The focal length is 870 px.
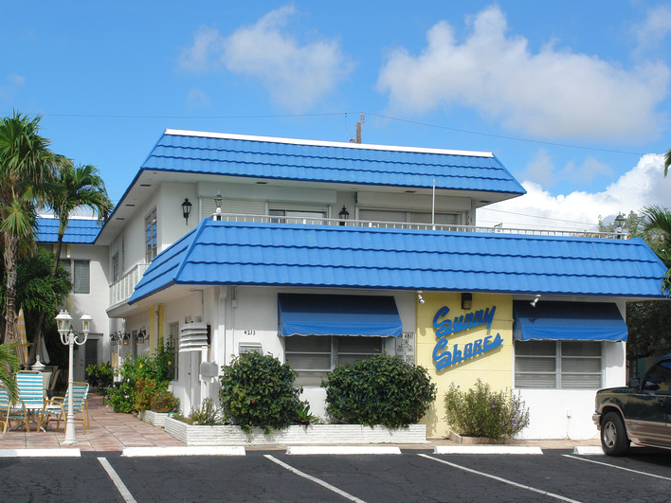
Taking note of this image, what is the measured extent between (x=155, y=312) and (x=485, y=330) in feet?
34.2

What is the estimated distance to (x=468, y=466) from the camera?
47.1ft

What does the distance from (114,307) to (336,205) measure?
1007 cm

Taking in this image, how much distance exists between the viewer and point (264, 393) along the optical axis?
633 inches

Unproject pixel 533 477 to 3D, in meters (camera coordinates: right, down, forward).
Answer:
(2.99, 3.42, 13.31)

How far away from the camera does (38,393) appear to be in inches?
707

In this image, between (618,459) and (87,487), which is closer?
(87,487)

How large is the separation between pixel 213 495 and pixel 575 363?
34.4 feet

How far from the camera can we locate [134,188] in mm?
24297

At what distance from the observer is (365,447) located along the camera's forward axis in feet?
52.8

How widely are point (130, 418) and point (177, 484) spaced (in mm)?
10528

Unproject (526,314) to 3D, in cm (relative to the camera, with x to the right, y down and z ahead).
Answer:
(404, 134, 1856)

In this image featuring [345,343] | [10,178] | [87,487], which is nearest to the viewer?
[87,487]

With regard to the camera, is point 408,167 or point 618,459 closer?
point 618,459

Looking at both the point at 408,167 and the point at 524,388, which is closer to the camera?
the point at 524,388

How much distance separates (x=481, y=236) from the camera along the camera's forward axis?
1865 cm

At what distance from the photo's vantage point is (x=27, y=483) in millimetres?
11683

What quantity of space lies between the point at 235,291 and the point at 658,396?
313 inches

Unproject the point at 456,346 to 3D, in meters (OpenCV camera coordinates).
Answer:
(2.53, 1.98, 18.37)

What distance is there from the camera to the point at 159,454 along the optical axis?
14.9 meters

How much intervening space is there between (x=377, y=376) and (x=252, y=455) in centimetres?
295

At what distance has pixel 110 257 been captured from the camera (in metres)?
35.7

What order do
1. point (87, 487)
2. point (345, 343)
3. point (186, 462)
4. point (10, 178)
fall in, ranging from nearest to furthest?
point (87, 487)
point (186, 462)
point (345, 343)
point (10, 178)
